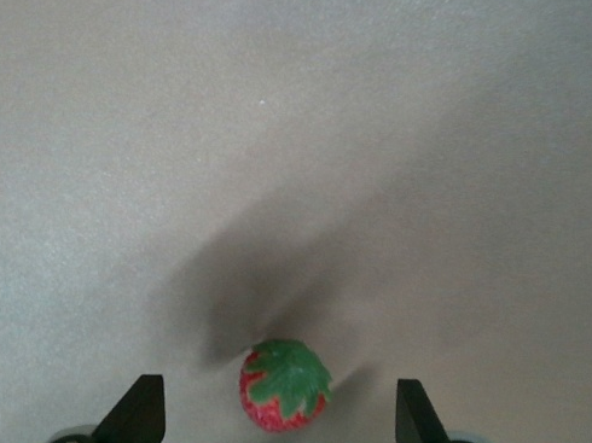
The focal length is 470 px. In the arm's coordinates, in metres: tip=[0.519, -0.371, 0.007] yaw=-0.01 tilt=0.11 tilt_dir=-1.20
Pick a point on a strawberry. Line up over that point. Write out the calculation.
Strawberry: pixel (285, 379)
Where the gripper would land: (280, 410)
Error right in the image ~ 0.003 m
Error up in the image ~ 0.018 m
Image right, in the arm's axes = (cos(yaw), sin(yaw)) = (cos(-0.01), sin(-0.01)) = (1.000, -0.010)
Image up, in the arm's axes = (-sin(yaw), cos(yaw)) = (0.010, 1.000)
Move = error right * image right + error up * image up = 0.003 * (1.000, -0.010) + 0.018 * (0.010, 1.000) = (0.003, 0.018) m
Target = tip + move = (0.519, -0.371) + (0.003, 0.018) = (0.522, -0.353) m
Distance to move = sqrt(0.003**2 + 0.018**2) = 0.018 m
Lined up already (within 0.02 m)? 0.018 < 0.02, so yes
